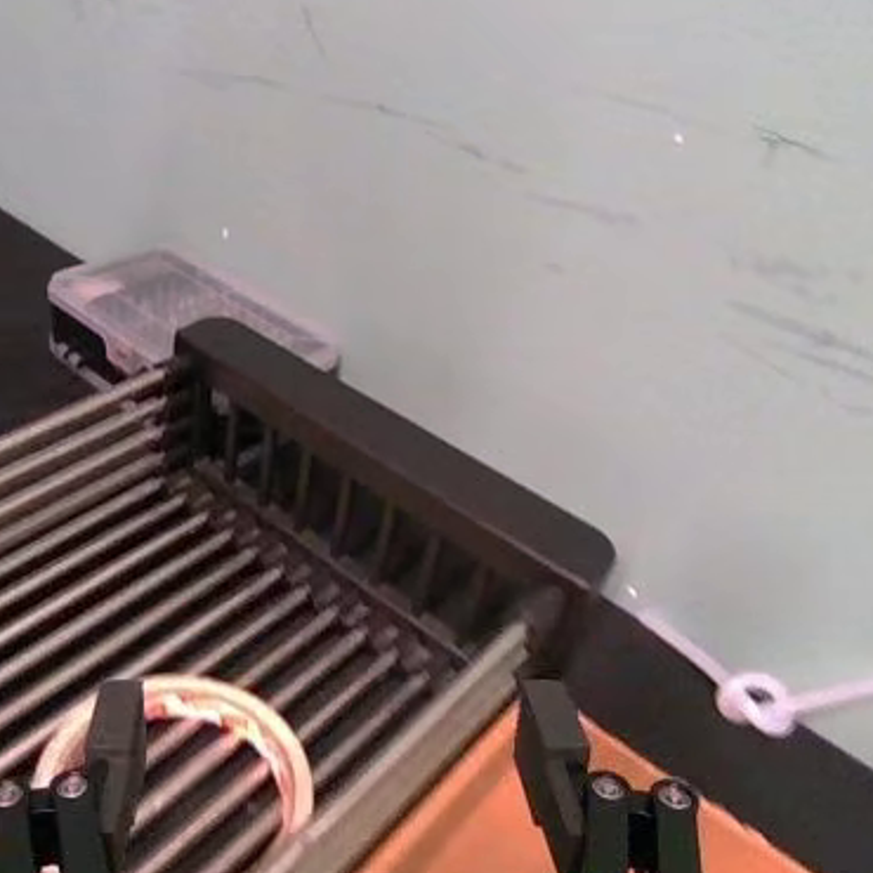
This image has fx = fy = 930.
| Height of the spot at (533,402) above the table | 7.6 centimeters |
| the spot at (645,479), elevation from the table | 6.9 centimeters |
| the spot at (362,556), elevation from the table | 2.4 centimeters |
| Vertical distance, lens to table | 30.2 centimeters |
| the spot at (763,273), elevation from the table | 17.1 centimeters |
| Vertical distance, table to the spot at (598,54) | 22.6 centimeters |
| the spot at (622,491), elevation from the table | 5.8 centimeters |
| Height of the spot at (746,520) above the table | 7.5 centimeters |
